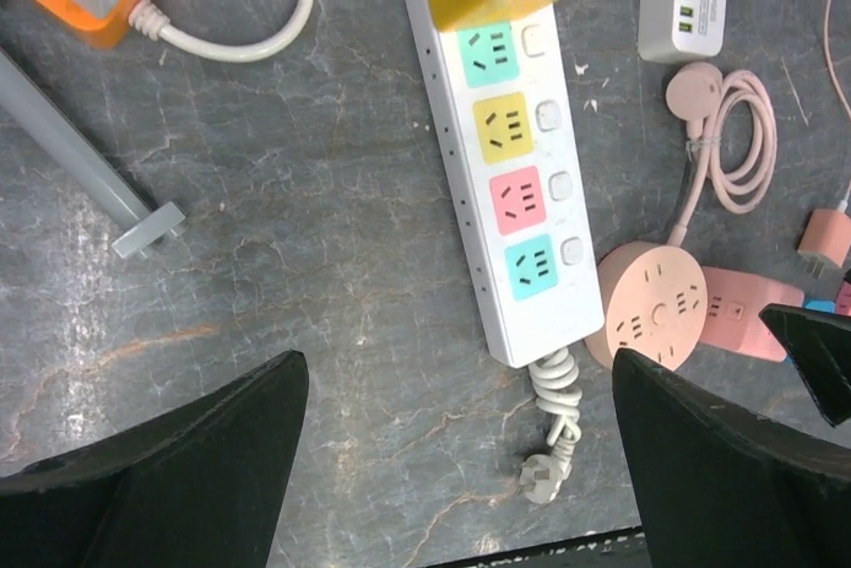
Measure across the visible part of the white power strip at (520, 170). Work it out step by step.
True size ≈ 8.1 cm
Opposite edges: (450, 187), (577, 157)
Size in pixels = √((577 - 450)² + (187 - 157)²) = 130 px
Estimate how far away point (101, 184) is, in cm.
22.5
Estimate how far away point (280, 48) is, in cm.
26.2
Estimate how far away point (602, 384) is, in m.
0.412
